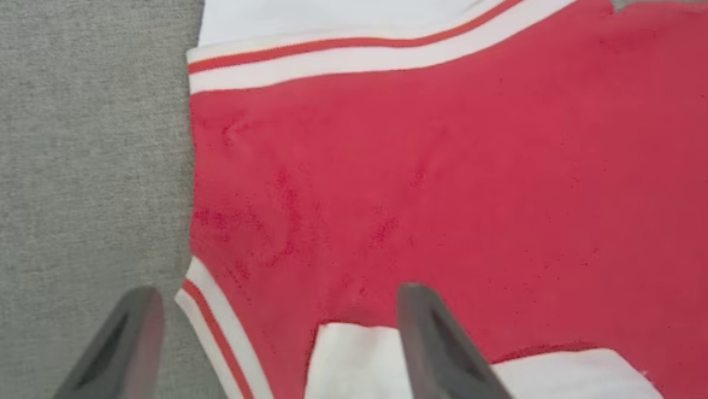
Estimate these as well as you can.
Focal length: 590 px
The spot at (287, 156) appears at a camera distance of 8.1 inches.
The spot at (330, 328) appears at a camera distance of 7.6 inches.
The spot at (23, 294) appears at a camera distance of 7.0 inches.
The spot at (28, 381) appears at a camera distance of 6.8 inches.
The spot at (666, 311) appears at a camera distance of 9.0 inches.
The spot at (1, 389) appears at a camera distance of 6.7 inches.
